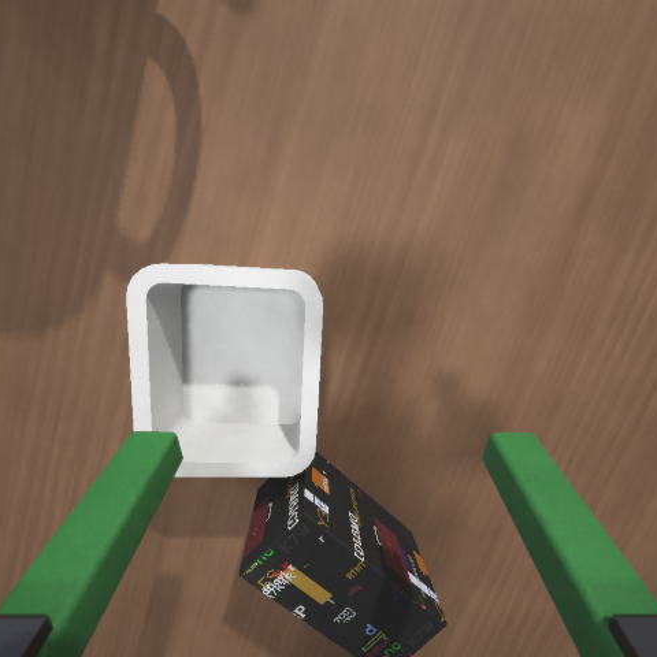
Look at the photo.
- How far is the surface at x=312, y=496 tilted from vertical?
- 0°
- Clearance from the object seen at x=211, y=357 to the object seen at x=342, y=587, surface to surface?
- 0.9 centimeters
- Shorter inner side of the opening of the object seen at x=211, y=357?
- 5.8 centimeters
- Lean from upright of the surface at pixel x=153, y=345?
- 2°
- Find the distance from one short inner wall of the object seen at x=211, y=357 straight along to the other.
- 7.2 centimeters
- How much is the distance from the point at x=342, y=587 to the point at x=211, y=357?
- 11.5 centimeters
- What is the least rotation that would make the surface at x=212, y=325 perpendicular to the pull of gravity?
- 0°
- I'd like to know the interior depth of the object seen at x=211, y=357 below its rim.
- 3.4 centimeters
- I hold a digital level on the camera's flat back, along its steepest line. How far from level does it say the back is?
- 11°
